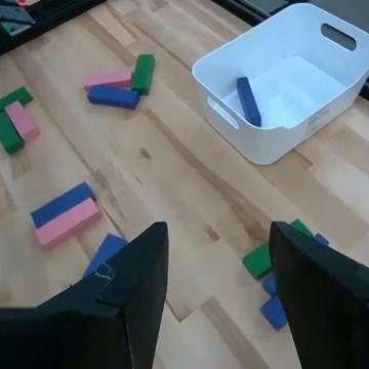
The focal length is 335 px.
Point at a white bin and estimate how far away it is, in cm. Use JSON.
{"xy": [320, 87], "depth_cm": 45.7}
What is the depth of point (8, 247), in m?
0.394
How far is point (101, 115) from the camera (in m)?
0.487
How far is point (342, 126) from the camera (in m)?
0.424
